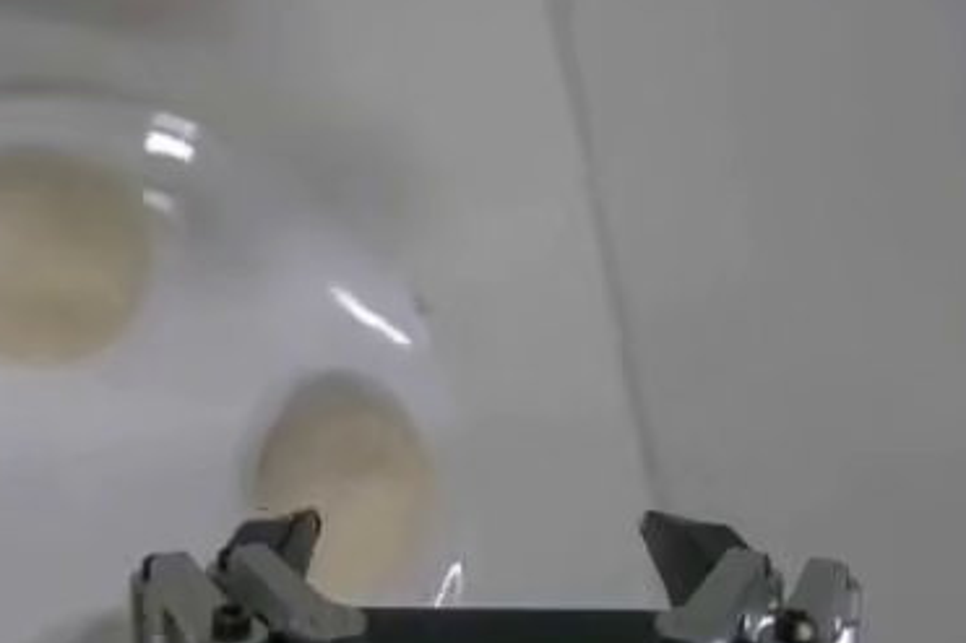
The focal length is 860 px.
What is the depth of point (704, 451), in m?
0.508
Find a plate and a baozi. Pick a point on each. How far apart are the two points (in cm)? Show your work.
Plate: at (204, 365), depth ≈ 35.4 cm
Baozi: at (345, 462), depth ≈ 38.0 cm
Offset across the image ≈ 7.1 cm
Depth offset = 38.0 - 35.4 = 2.6 cm
Total distance = √(offset across the image² + depth offset²) = √(7.1² + 2.6²) = 7.6 cm
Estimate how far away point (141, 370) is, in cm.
34.0
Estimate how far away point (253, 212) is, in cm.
37.5
